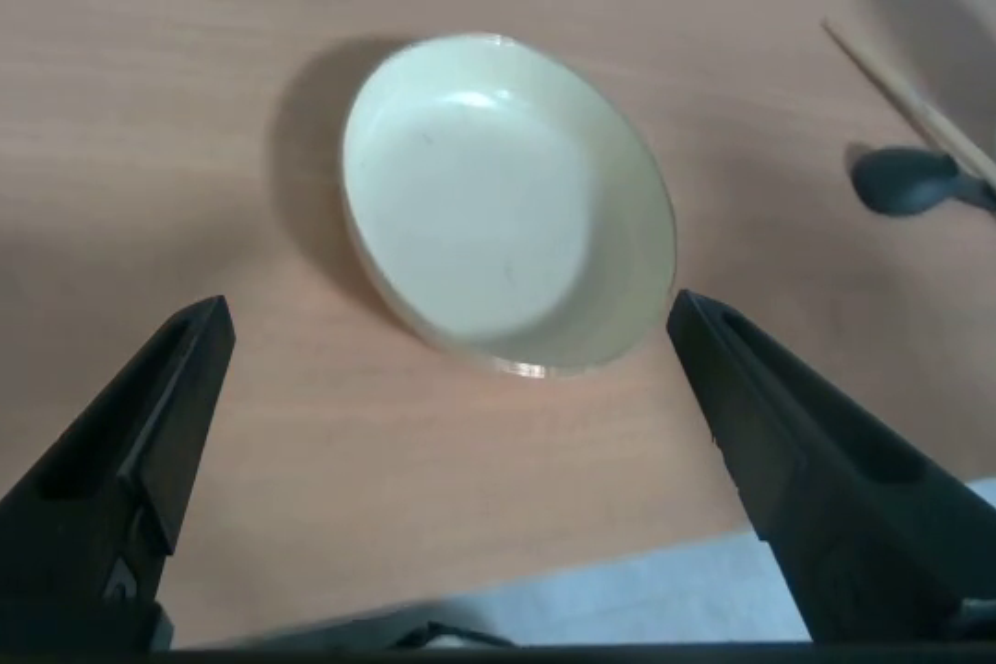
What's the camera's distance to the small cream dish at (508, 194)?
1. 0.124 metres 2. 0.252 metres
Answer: 2. 0.252 metres
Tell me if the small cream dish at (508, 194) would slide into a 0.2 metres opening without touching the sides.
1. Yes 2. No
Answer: 1. Yes
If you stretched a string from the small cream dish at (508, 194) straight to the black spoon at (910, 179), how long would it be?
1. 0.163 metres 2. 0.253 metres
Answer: 2. 0.253 metres
